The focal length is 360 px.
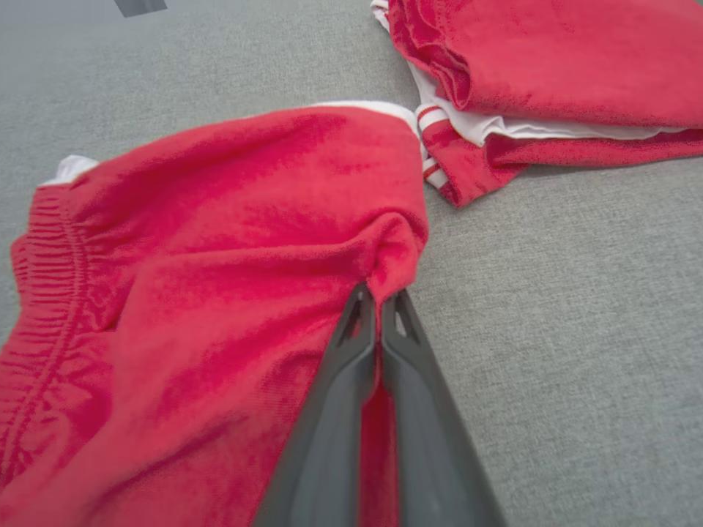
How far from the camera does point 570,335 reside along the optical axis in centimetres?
13.3

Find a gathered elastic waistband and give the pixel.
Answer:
(49, 301)

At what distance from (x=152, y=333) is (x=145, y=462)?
38 mm

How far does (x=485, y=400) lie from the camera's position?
12.7 centimetres

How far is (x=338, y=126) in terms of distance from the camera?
128mm

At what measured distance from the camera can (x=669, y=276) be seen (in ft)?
0.460

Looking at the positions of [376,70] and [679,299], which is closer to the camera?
[679,299]

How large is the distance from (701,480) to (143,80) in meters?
0.328

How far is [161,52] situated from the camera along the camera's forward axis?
0.241m

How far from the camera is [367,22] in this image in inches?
9.46

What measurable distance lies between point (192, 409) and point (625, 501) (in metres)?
0.140

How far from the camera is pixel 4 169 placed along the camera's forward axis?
19.7cm

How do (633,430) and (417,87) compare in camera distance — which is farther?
(417,87)

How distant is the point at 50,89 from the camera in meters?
0.231

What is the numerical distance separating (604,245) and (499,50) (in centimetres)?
10.6

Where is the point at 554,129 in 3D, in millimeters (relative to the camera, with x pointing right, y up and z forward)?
(95, 63, 164)

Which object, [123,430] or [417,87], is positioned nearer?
[123,430]

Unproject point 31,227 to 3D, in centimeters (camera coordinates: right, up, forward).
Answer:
(-12.8, 1.5, 14.5)
